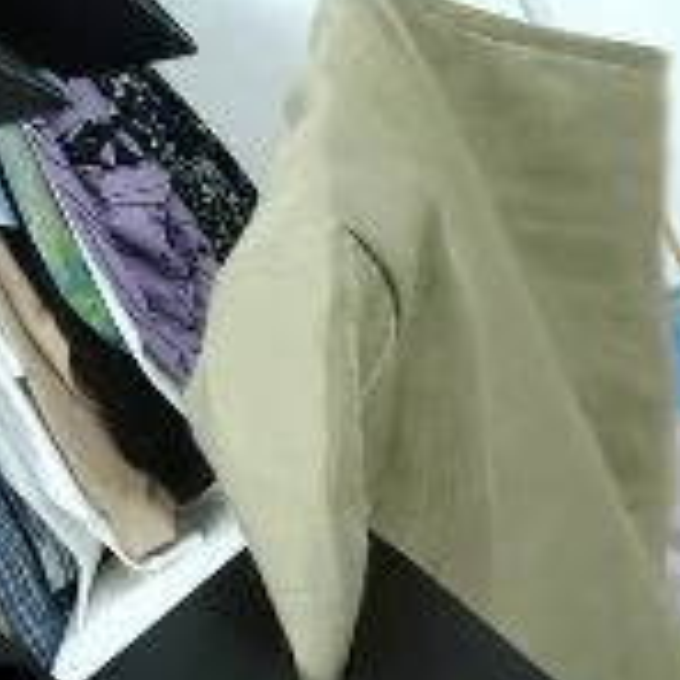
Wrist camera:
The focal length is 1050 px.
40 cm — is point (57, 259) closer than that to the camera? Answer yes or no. No
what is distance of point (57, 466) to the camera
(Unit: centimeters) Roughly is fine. Looks like 91 cm.
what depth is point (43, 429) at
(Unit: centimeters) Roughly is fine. Depth: 91 cm.
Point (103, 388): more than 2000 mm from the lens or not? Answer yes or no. No
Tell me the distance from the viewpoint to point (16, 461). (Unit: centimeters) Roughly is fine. The depth is 92 cm.
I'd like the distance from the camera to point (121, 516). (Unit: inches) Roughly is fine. 37 in, roughly.
